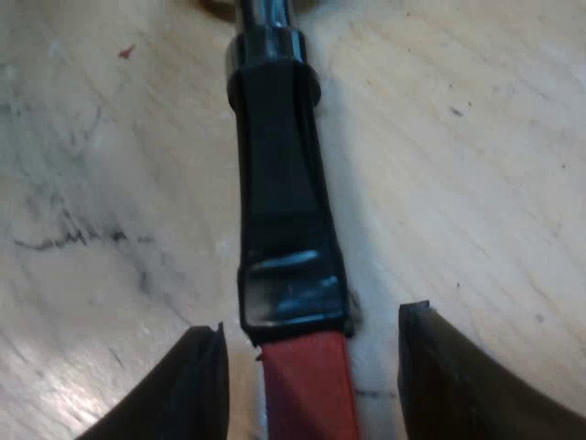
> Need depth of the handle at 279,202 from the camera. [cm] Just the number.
13.3
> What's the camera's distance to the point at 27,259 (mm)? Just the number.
160
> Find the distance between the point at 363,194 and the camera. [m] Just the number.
0.162
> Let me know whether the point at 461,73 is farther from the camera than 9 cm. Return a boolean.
True
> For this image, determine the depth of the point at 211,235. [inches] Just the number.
6.3
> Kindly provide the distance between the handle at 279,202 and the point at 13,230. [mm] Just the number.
84
